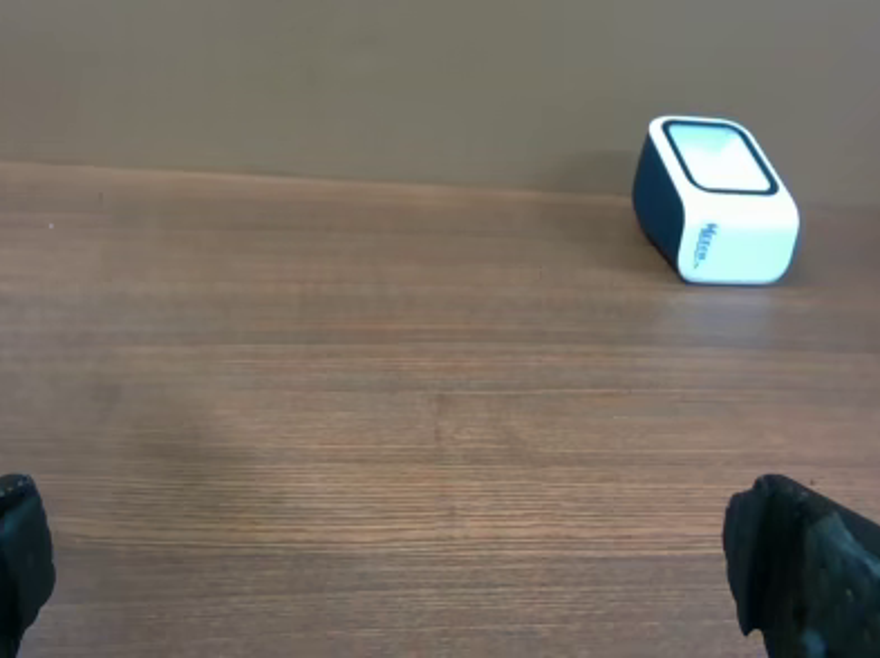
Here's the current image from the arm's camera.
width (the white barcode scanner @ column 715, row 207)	11 cm
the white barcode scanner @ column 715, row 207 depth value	51 cm
